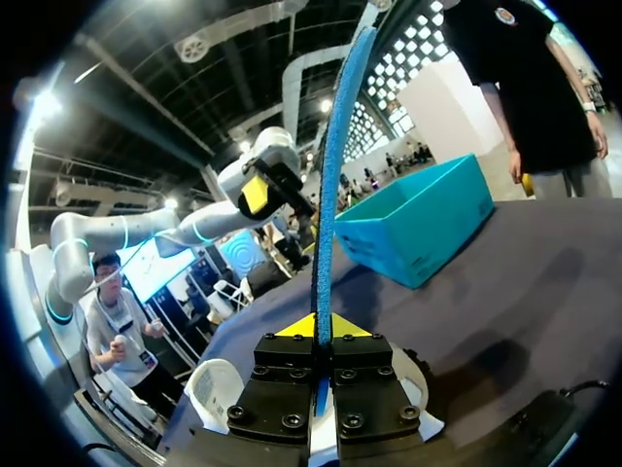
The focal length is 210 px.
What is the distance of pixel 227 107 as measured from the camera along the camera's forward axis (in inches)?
185.25

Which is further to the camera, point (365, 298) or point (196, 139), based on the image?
point (196, 139)

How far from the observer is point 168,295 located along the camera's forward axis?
2.313 m

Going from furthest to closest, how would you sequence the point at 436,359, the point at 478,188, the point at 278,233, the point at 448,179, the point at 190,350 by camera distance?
the point at 278,233
the point at 190,350
the point at 478,188
the point at 448,179
the point at 436,359

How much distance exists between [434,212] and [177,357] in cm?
316.2

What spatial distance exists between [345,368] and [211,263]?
16.789ft

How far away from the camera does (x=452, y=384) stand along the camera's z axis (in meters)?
0.133

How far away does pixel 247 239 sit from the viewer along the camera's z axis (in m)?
3.092

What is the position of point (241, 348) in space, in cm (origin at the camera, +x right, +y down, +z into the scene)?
(-23.0, 30.3, 47.6)

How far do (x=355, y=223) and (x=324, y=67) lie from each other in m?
7.229

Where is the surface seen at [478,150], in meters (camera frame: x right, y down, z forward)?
(4.003, -2.314, 3.827)

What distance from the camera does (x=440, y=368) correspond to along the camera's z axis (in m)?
0.161

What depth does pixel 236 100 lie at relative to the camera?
15.212ft

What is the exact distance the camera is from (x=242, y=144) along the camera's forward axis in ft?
21.129

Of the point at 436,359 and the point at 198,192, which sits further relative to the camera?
the point at 198,192

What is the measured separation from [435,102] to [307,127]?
204.84 inches

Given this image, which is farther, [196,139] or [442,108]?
[196,139]

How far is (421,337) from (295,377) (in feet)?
0.725

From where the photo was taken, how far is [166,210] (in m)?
0.566

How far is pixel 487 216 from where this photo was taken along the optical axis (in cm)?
35.1

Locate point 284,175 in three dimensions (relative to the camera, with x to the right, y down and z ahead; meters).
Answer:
(-0.063, -0.099, 0.303)

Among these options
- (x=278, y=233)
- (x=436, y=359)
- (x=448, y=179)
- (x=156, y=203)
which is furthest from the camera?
(x=156, y=203)

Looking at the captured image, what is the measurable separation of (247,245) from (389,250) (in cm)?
307.0
